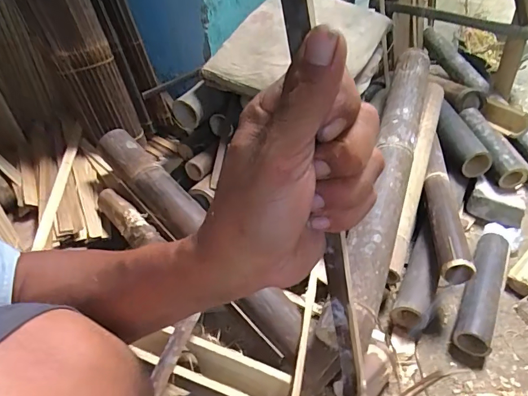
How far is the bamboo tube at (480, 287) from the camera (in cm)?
81.1
